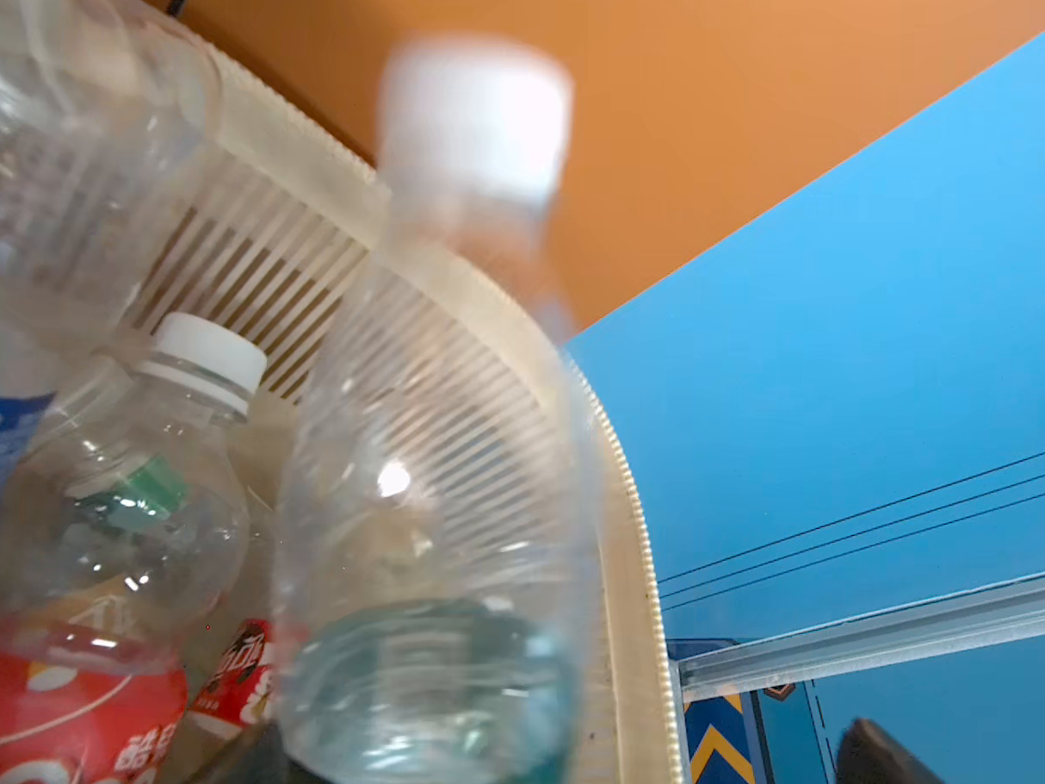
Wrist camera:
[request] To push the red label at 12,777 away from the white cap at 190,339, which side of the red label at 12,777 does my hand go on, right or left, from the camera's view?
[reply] right
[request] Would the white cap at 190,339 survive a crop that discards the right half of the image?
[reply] yes
